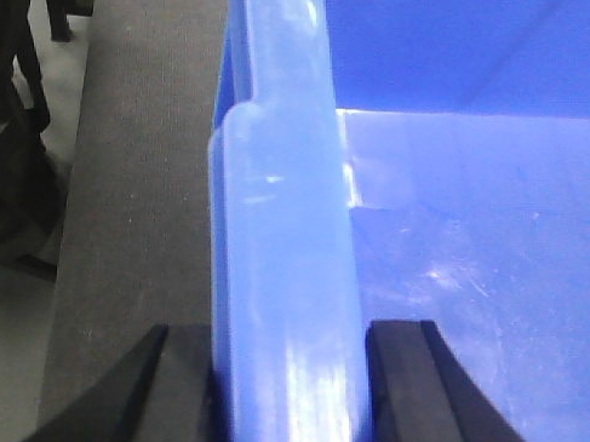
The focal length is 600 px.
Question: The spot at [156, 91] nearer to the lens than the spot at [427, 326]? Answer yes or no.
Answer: No

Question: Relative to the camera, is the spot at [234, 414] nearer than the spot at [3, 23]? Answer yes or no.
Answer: Yes

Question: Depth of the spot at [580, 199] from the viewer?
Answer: Measured from the camera, the spot at [580, 199] is 0.326 m away.

